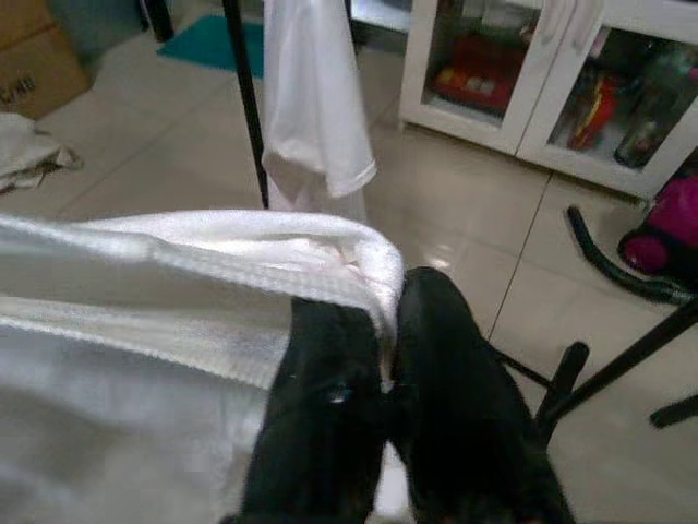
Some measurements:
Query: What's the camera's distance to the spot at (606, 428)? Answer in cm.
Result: 82.4 centimetres
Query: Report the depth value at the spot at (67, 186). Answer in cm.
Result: 114.2 centimetres
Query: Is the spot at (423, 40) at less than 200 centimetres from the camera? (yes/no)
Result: yes
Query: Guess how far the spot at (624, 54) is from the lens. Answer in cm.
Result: 93.6 centimetres
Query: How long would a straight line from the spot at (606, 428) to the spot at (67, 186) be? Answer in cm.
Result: 135.8 centimetres
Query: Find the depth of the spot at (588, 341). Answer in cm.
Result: 91.0 centimetres
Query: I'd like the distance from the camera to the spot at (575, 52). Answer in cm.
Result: 92.9 centimetres
